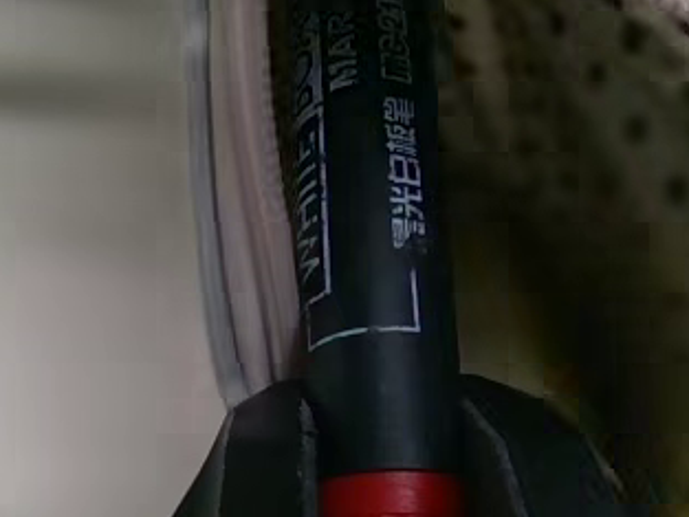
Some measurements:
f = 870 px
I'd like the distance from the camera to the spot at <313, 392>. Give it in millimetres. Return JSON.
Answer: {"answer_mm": 89}
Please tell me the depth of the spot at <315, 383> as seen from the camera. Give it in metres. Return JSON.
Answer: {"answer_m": 0.089}
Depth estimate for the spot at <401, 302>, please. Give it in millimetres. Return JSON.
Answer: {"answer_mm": 89}
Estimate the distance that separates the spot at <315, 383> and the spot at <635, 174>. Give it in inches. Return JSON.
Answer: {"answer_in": 1.6}
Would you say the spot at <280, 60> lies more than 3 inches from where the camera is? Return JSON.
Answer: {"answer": true}
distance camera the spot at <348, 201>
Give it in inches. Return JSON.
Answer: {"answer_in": 3.6}
